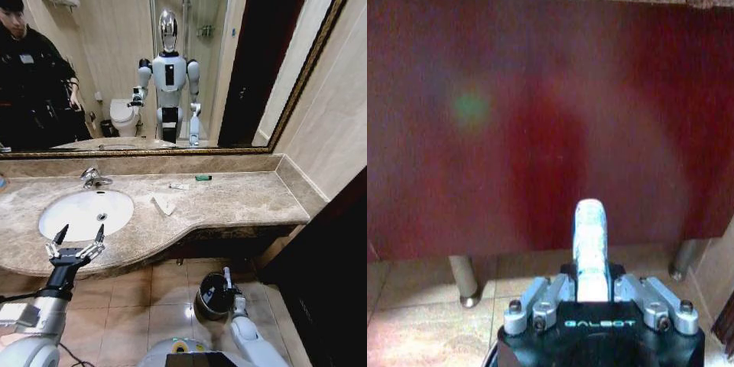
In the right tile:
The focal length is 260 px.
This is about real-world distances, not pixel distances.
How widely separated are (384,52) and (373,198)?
205 mm

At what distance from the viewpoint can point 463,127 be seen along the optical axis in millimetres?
420

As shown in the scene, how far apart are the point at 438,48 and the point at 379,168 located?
19.4cm

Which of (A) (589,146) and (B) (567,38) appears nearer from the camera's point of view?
(B) (567,38)

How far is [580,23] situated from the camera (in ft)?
1.160

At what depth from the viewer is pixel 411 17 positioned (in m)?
0.345

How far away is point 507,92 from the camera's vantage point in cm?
39.6

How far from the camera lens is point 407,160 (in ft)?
1.453

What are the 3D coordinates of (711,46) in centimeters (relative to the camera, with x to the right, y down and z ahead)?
(24.9, -15.9, 37.2)

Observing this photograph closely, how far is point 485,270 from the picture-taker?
0.775 m

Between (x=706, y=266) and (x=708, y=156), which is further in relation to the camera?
(x=706, y=266)

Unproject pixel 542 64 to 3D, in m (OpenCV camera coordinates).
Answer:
(-0.012, -0.129, 0.378)

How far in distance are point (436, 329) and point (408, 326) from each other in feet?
0.232

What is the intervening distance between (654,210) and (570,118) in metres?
0.251

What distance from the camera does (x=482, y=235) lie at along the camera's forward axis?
0.536m

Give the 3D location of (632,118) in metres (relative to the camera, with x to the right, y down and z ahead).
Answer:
(0.140, -0.083, 0.426)

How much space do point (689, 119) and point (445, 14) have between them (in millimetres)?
397

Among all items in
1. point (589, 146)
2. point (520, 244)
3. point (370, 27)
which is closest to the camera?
point (370, 27)

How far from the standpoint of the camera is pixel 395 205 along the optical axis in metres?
0.487

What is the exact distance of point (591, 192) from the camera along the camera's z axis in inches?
19.64

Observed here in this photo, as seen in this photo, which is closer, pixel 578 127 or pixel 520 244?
pixel 578 127

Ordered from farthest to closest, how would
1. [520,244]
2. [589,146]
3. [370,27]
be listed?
1. [520,244]
2. [589,146]
3. [370,27]

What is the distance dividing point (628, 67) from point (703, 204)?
1.033 ft
